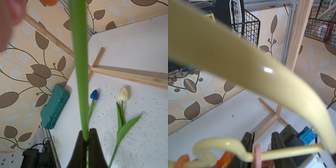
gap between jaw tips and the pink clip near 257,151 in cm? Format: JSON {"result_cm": 3.0}
